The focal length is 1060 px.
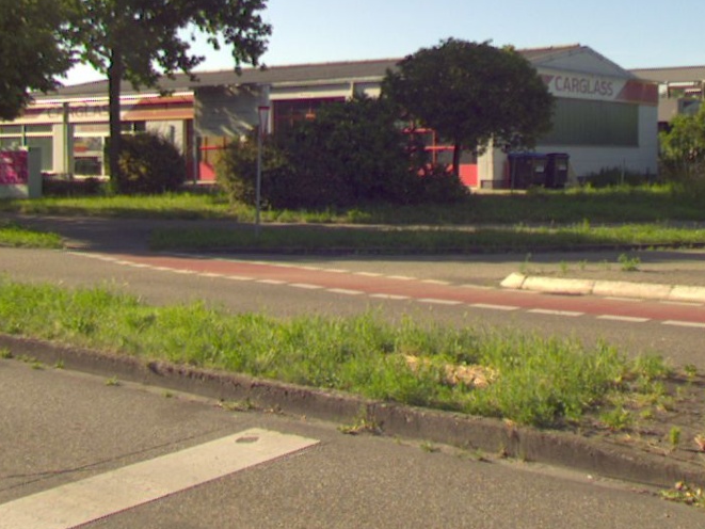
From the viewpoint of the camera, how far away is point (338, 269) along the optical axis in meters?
17.6

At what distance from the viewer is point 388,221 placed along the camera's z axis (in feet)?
86.5

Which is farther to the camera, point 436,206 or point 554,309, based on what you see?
point 436,206

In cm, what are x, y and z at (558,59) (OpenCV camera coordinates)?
(806, -783, 4138)

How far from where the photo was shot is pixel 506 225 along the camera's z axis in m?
25.9

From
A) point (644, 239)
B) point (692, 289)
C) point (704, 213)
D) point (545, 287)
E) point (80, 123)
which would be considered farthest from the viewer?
point (80, 123)

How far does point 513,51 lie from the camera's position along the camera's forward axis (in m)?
30.9

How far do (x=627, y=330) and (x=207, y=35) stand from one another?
2687cm

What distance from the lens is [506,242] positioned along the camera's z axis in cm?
2109

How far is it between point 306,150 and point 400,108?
10.6 feet

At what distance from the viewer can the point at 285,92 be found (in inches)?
1700

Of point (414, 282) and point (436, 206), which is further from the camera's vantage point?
point (436, 206)

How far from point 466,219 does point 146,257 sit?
29.4 feet

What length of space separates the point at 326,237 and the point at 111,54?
17.0 m

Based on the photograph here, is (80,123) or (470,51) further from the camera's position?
(80,123)

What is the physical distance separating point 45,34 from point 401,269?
12.8 m

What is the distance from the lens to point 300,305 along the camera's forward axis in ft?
40.5

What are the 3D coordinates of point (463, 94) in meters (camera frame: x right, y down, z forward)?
(2.96, -4.41, 28.14)

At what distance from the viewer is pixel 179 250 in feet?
69.9

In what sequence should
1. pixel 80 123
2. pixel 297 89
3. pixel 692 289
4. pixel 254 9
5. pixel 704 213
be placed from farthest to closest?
pixel 80 123 > pixel 297 89 > pixel 254 9 > pixel 704 213 > pixel 692 289

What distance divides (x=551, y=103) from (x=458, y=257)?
10023 mm

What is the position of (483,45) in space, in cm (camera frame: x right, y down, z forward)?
(367, -596, 2939)

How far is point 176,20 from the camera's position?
3042 centimetres
